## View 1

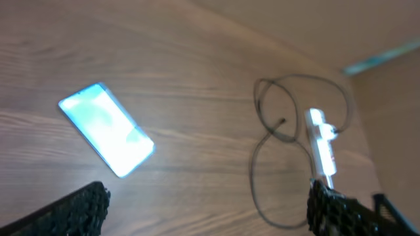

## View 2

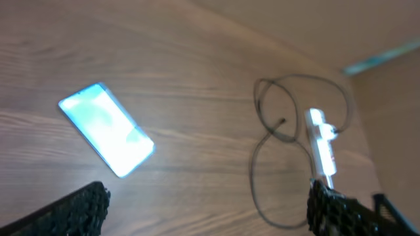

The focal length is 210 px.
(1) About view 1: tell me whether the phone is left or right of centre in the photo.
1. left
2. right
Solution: 1.
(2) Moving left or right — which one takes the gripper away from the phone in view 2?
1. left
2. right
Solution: 2.
